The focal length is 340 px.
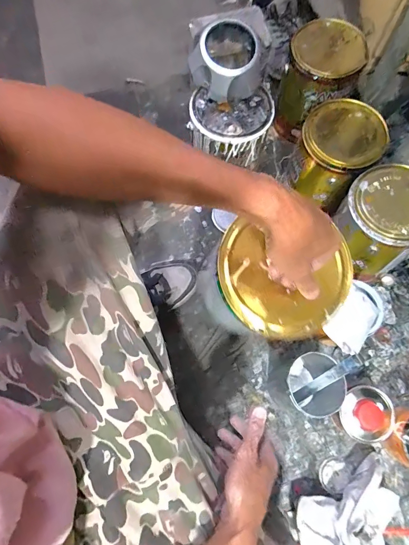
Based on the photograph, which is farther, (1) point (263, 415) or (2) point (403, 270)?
(2) point (403, 270)

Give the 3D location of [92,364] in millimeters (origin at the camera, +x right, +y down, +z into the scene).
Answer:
(-115, 94, 351)

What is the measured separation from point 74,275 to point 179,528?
0.989 ft

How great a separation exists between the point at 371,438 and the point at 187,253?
0.523m

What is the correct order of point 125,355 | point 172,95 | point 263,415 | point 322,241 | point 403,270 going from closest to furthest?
point 322,241
point 125,355
point 263,415
point 403,270
point 172,95

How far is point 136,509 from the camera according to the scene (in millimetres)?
378

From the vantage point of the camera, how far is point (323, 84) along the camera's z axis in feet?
2.351

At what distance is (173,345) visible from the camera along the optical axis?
0.750 m

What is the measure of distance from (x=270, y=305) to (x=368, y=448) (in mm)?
498

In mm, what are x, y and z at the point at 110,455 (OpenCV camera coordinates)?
(-104, 201, 377)

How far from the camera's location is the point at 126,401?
366mm

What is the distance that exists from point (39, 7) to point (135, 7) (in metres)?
0.350

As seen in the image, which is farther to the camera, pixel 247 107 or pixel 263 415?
pixel 247 107

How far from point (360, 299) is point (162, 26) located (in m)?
1.180

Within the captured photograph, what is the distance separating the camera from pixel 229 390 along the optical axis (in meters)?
0.703

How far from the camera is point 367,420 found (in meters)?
0.637

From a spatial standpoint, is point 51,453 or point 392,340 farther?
point 392,340

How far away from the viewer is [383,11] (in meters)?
0.674

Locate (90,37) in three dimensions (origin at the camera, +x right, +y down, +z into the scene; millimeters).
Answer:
(-413, -854, 1245)

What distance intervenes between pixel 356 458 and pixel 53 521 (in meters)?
0.613

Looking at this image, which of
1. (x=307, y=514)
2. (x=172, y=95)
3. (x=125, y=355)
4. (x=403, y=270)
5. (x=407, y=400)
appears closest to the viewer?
(x=125, y=355)

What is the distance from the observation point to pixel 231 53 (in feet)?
2.325

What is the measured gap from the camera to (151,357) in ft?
1.234
